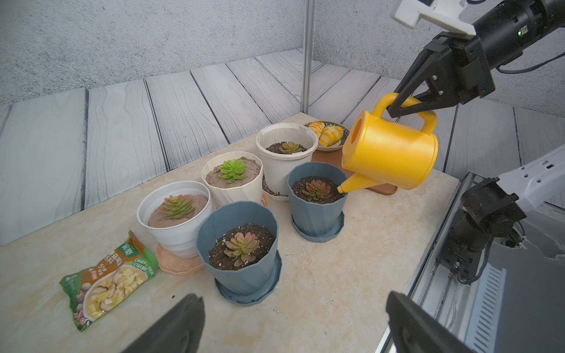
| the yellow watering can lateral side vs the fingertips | right |
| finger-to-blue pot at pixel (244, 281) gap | 9.8 in |
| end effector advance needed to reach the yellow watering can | 8.9 in |
